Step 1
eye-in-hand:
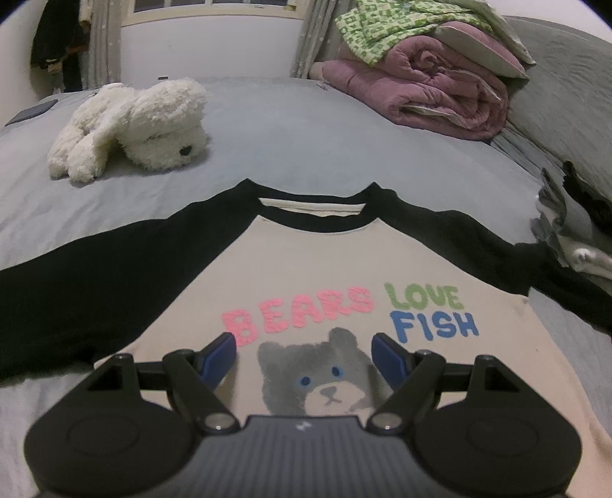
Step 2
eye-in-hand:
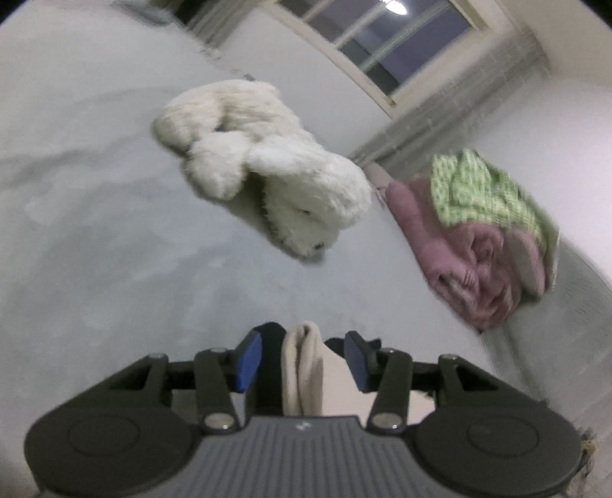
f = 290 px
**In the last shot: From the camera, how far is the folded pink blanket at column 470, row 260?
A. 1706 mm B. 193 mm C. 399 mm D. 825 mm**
D

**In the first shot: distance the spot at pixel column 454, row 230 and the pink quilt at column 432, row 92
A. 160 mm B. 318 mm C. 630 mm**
C

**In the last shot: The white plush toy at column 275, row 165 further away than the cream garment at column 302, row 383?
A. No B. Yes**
B

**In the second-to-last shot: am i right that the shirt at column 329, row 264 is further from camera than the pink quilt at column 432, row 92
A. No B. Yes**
A

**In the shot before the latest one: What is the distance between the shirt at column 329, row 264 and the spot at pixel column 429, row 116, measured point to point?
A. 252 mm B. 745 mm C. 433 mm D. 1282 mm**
B

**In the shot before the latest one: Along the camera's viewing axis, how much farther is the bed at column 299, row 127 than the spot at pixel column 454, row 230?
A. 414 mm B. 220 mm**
B

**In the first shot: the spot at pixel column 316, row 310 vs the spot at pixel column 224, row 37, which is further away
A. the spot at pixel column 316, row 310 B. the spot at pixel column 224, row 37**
B

